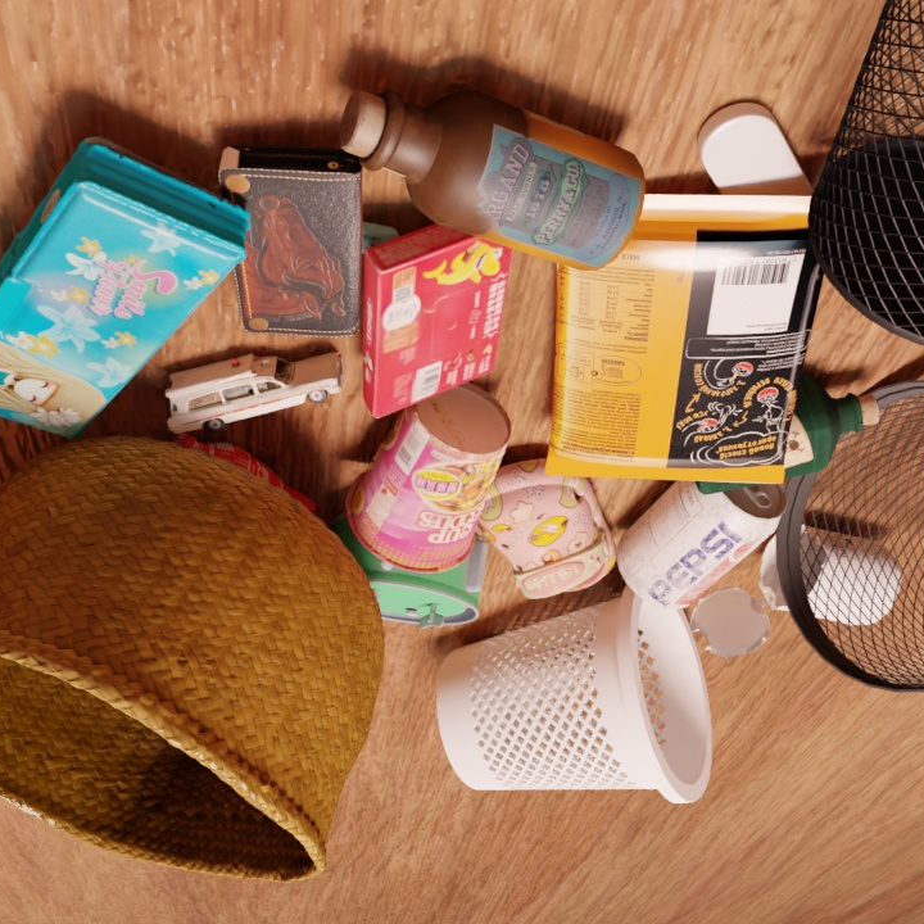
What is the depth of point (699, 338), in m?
0.715
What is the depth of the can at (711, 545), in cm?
92.1
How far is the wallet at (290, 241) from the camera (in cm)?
63.8
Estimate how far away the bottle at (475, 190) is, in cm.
59.7
